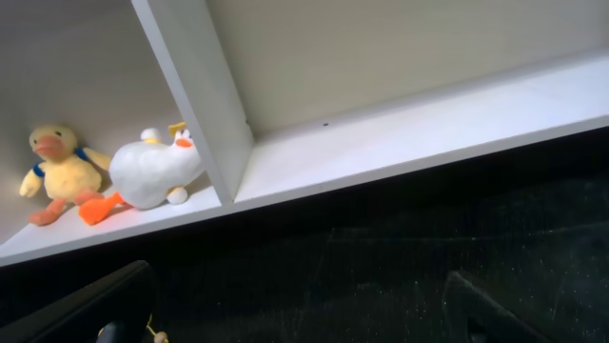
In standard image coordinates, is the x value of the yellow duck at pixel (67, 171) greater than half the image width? No.
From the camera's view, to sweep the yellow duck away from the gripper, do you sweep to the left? Yes.
